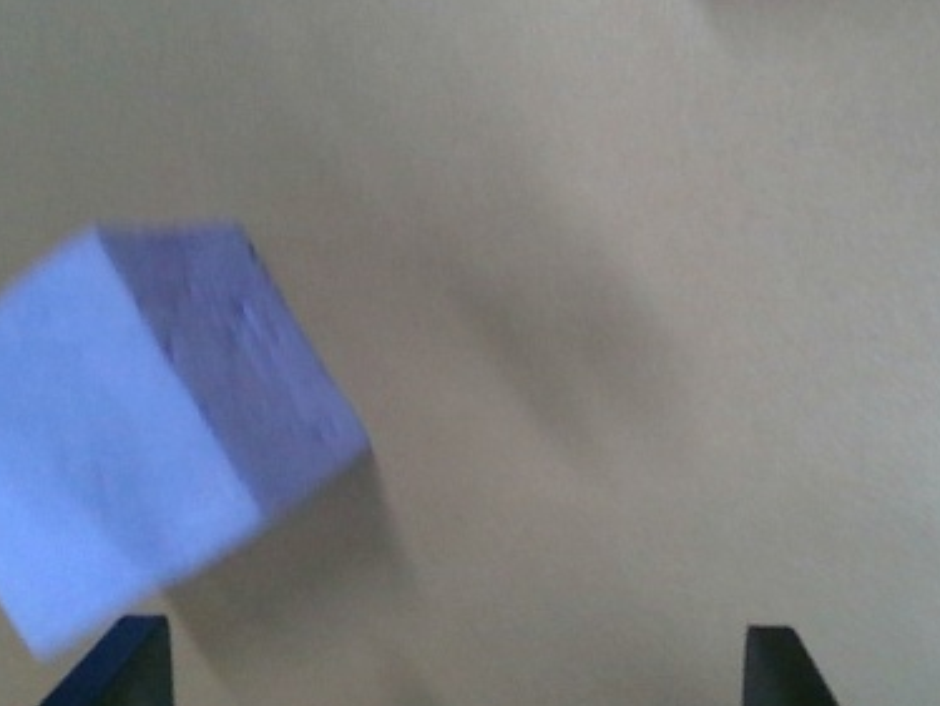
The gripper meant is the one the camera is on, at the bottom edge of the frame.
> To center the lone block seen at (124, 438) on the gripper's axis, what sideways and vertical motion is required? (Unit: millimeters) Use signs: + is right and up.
-63, 37
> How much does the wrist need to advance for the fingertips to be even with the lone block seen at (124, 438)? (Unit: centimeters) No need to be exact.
2
